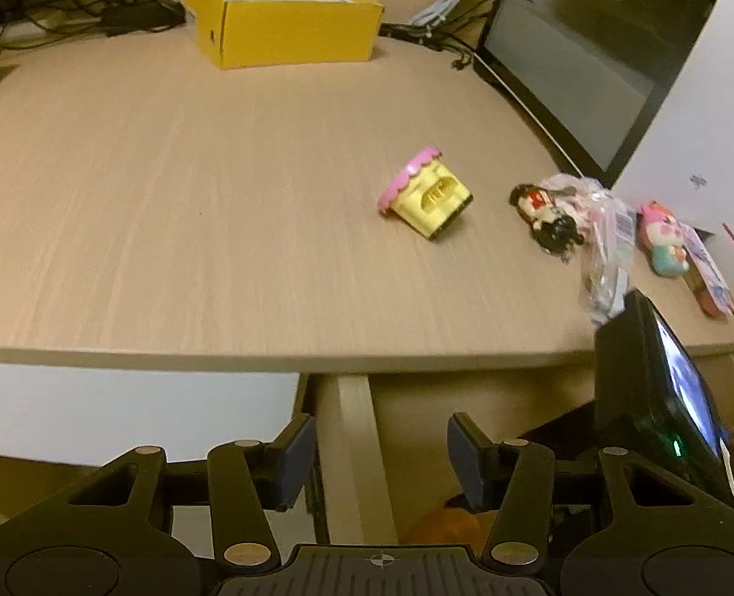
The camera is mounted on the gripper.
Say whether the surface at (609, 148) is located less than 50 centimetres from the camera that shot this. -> yes
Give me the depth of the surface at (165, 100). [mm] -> approx. 366 millimetres
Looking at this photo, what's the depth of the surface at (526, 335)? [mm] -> approx. 277 millimetres
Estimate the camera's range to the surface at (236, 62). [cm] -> approx. 42.1 centimetres
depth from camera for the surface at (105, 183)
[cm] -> approx. 28.0 centimetres
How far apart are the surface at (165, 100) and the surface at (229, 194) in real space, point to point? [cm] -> approx. 16.4 centimetres
